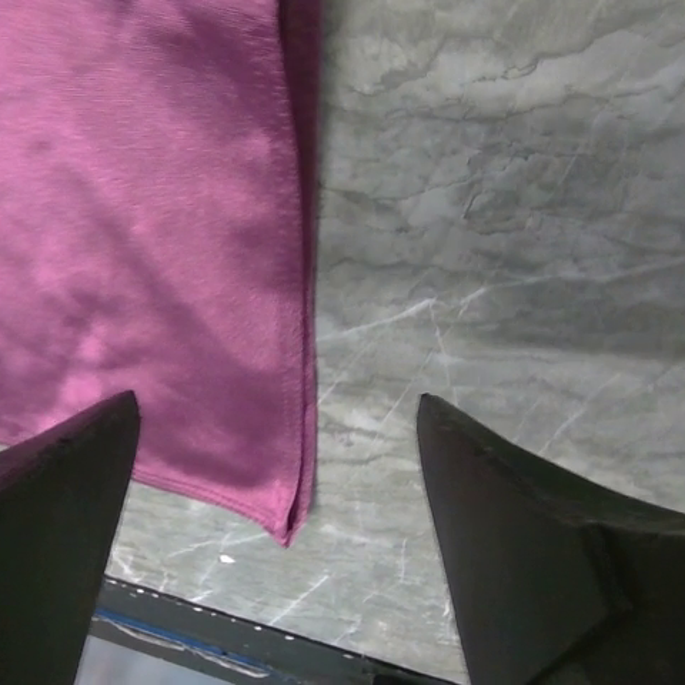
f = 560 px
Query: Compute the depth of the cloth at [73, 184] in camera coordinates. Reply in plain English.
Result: Its depth is about 6.7 inches.
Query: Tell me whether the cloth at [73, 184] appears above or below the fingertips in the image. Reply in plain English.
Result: In the image, the cloth at [73, 184] is above the fingertips.
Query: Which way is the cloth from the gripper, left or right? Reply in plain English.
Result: Left.
